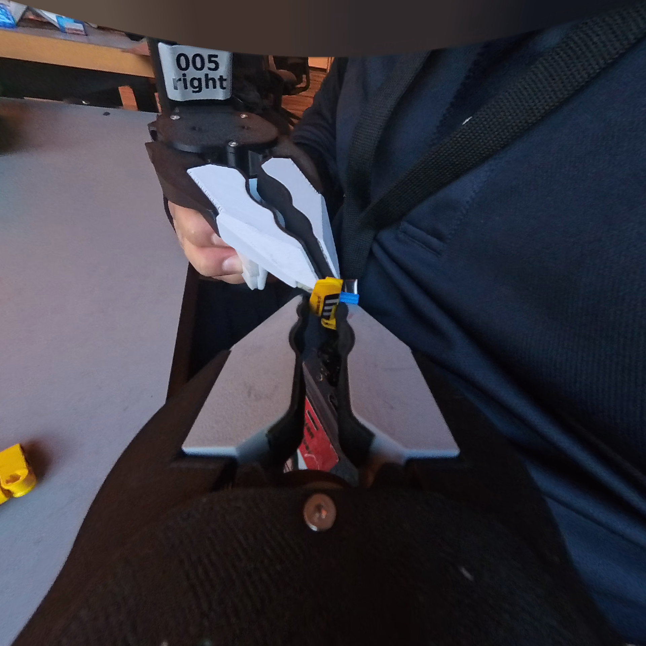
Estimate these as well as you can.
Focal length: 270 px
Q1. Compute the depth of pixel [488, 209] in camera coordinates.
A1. 4.5 inches.

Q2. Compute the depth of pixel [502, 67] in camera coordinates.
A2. 4.2 inches.

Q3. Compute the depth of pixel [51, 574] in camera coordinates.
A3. 3.9 inches.

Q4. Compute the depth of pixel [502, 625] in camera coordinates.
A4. 1.5 inches.

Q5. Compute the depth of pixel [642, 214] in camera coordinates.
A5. 3.2 inches.

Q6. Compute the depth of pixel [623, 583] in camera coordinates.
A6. 3.9 inches.

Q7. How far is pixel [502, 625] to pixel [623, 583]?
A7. 4.6 inches.

